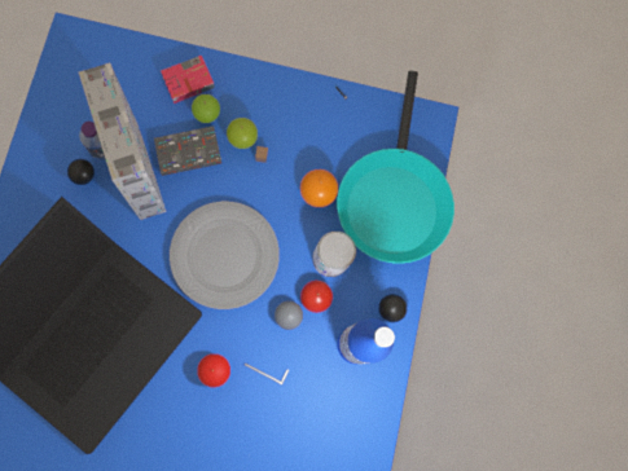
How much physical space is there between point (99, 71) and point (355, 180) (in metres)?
0.56

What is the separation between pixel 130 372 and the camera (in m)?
1.32

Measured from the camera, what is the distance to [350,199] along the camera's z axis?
1435 mm

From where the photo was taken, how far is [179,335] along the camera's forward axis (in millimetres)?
1341

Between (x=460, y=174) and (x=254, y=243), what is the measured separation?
4.137ft

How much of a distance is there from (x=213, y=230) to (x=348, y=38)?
1.38m

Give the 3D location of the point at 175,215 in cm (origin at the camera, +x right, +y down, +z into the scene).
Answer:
(-28.7, -4.1, 139.9)

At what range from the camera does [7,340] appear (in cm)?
125.0

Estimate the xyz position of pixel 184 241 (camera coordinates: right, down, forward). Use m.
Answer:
(-0.263, 0.012, 1.378)

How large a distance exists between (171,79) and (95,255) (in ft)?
1.32

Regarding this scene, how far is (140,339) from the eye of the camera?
4.371 ft

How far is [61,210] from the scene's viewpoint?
118.6 centimetres

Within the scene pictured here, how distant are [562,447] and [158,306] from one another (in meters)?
1.57

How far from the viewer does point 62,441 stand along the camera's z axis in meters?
1.29

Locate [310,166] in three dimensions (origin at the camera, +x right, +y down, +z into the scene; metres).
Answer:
(-0.009, -0.147, 1.446)

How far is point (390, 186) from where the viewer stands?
1449mm

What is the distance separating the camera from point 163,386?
1.33 m
